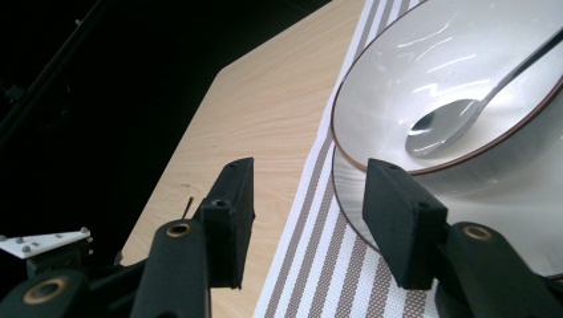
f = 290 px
Locate a glossy white ceramic bowl with one point. If something is missing from the image, reply 'null'. (458,73)
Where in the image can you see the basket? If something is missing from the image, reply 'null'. null
How far is pixel (355,138) from me, looking through this camera, in cm? Number only. 18.4
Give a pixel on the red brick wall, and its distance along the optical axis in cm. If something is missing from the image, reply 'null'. null
